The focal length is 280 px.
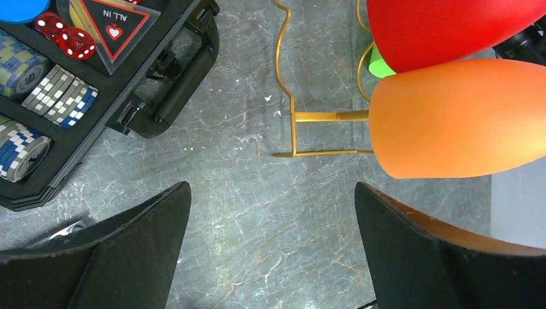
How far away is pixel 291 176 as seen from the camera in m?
0.39

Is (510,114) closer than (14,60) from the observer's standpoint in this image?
Yes

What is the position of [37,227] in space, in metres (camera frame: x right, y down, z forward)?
(-0.226, 0.068, 0.259)

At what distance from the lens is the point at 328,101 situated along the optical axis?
0.41m

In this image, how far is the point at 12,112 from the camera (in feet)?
0.67

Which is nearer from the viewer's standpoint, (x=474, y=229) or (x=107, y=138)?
(x=107, y=138)

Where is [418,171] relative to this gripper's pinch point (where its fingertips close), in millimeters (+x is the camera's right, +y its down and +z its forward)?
(99, -7, 43)

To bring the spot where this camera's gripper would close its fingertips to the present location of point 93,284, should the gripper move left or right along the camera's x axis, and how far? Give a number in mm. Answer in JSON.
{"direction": "left", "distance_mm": 44}

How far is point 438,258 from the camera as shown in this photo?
0.240 feet

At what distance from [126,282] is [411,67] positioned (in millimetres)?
205

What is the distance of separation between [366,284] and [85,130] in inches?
18.39

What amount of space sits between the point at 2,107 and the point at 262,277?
1.057ft

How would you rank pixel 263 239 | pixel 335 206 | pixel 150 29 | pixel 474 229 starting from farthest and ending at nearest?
pixel 474 229 > pixel 335 206 > pixel 263 239 > pixel 150 29

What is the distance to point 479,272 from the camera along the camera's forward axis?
5.9cm

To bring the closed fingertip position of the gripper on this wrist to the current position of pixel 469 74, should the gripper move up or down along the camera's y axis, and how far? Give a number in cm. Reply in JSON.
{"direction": "up", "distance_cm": 6.5}

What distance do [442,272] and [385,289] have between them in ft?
0.14

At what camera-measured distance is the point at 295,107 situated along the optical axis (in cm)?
38.9

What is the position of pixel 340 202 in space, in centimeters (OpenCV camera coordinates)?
(10.0, 7.4, 43.9)

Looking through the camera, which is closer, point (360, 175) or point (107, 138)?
point (107, 138)

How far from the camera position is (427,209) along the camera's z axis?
549mm

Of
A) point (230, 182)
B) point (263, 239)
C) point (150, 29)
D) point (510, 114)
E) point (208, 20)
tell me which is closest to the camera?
point (510, 114)

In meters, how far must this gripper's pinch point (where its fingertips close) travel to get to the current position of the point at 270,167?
0.23

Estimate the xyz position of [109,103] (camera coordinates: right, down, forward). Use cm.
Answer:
(-14.1, -4.4, 23.1)

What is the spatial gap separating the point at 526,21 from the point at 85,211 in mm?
380

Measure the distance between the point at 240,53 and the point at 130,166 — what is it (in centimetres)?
18.4

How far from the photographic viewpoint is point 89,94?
216 mm

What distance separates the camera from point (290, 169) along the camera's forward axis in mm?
391
